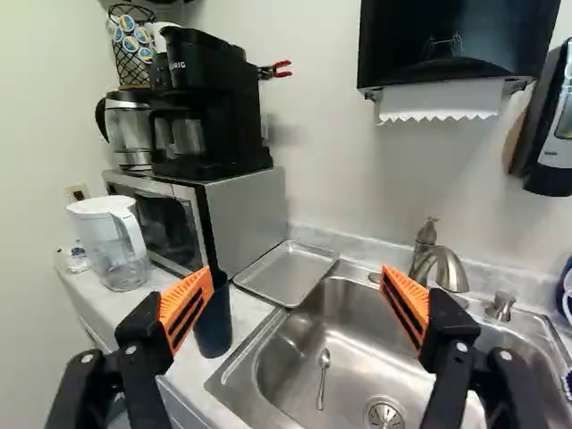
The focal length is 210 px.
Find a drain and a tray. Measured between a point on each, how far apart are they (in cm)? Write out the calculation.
Drain: pixel (382, 415), depth ≈ 50.2 cm
Tray: pixel (289, 272), depth ≈ 67.8 cm
Offset in the image plane ≈ 38.0 cm
Depth offset = 67.8 - 50.2 = 17.6 cm
Distance = √(offset in the image plane² + depth offset²) = √(38.0² + 17.6²) = 41.9 cm
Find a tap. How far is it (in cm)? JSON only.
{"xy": [424, 252], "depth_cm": 53.0}
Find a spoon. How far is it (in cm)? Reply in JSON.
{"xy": [324, 361], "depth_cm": 61.7}
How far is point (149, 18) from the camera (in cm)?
73.0
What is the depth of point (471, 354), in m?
0.100
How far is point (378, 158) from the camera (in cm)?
63.2
